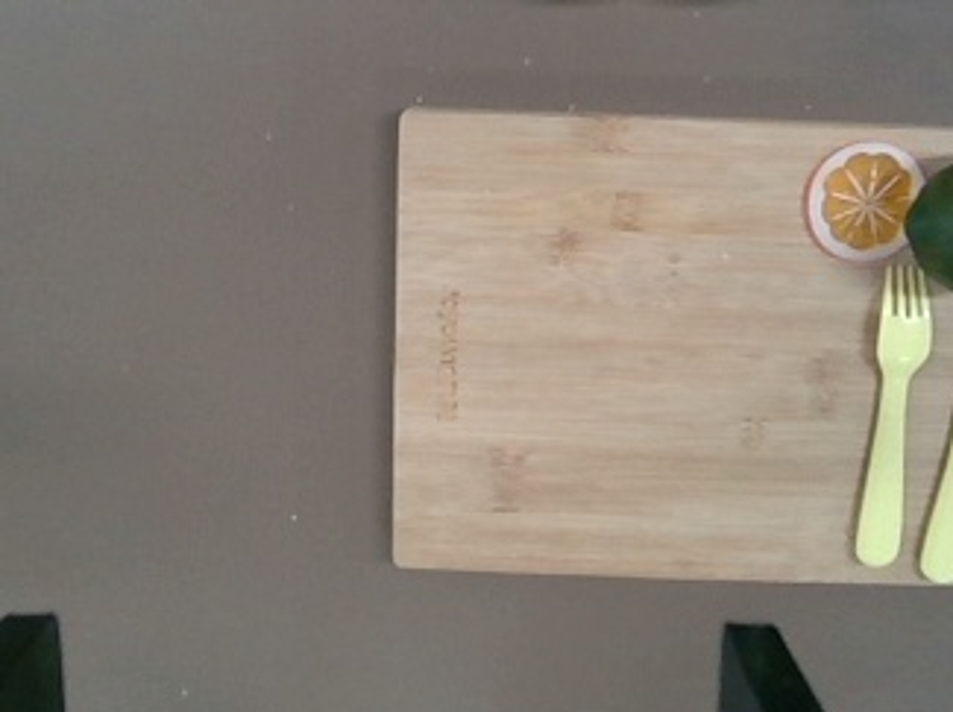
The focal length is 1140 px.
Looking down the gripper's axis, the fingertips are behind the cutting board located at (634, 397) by 39.6 cm.
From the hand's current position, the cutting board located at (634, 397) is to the right.
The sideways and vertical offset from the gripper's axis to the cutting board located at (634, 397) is 9.3 cm to the right and 6.5 cm down.
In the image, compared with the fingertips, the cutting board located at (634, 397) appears higher.
